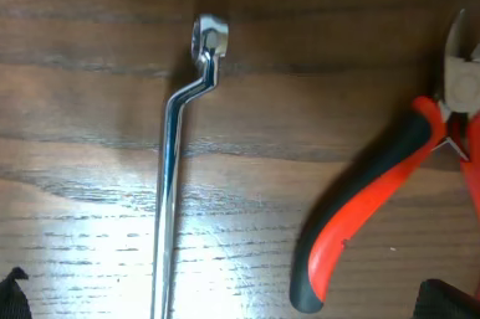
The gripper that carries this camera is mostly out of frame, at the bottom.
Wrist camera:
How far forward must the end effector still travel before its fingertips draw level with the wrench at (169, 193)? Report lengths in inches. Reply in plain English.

Looks like 2 inches.

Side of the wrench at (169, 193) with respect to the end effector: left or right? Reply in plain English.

Left for the wrench at (169, 193).

